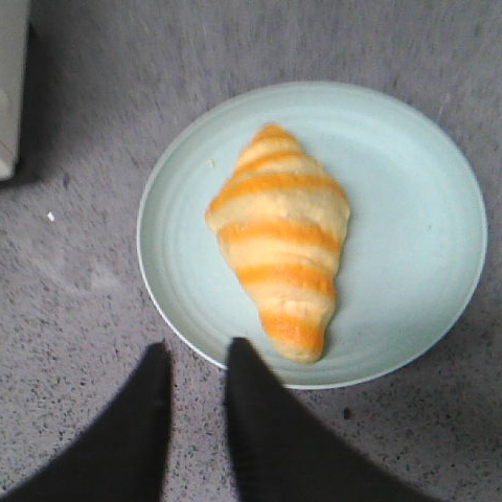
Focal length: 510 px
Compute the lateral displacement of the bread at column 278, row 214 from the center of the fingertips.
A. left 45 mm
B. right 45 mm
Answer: B. right 45 mm
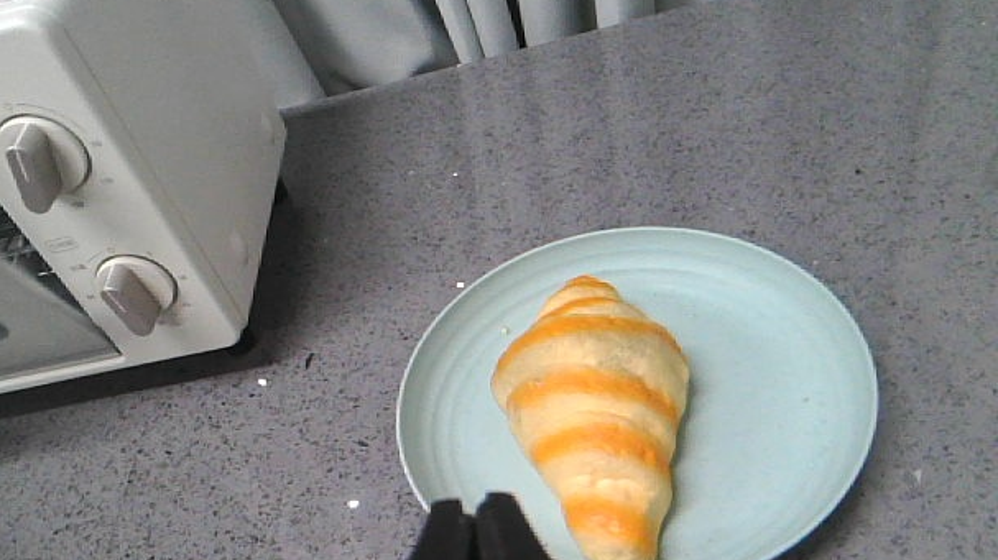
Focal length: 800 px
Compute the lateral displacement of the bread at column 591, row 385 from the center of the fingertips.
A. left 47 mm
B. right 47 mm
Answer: B. right 47 mm
